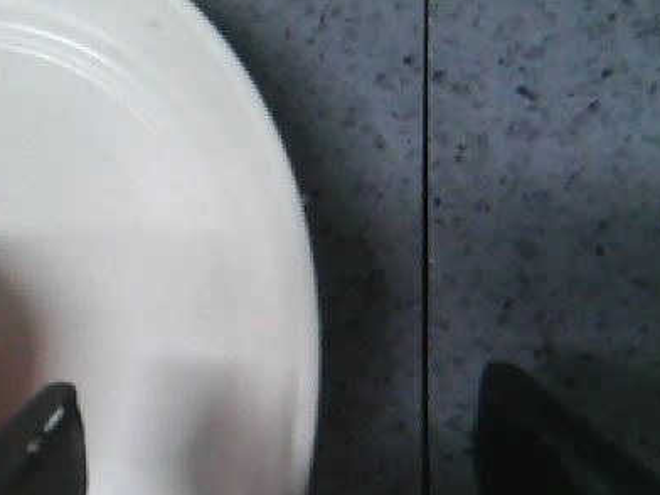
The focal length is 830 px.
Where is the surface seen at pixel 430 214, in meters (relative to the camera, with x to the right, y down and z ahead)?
(0.019, -0.006, 0.157)

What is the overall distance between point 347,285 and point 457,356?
23 mm

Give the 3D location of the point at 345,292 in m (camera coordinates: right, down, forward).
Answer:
(0.003, 0.008, 0.155)

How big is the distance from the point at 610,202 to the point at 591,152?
0.40 inches

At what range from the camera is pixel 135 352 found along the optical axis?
154mm

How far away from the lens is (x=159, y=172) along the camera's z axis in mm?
160

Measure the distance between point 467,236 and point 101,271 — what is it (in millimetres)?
70

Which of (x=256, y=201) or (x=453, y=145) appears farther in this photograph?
(x=453, y=145)

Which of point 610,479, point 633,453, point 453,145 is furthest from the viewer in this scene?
point 453,145

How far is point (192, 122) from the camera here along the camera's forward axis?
15.3cm

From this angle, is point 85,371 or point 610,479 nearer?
point 610,479

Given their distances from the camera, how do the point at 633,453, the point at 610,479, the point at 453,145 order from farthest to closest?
the point at 453,145, the point at 633,453, the point at 610,479

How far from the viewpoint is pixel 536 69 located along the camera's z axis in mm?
163

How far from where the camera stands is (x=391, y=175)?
0.527 ft

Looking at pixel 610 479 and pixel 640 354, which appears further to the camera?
pixel 640 354

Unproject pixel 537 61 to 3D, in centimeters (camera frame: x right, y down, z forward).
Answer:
(4.0, -3.6, 16.3)

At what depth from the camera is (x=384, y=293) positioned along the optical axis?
15.4cm

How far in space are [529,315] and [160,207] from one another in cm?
7.1

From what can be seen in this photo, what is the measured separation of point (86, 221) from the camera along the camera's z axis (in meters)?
0.164

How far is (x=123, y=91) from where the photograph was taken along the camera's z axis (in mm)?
164

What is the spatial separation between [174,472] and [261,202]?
5.0 centimetres

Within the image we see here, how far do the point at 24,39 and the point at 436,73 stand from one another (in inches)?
3.48

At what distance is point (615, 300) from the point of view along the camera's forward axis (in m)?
0.147
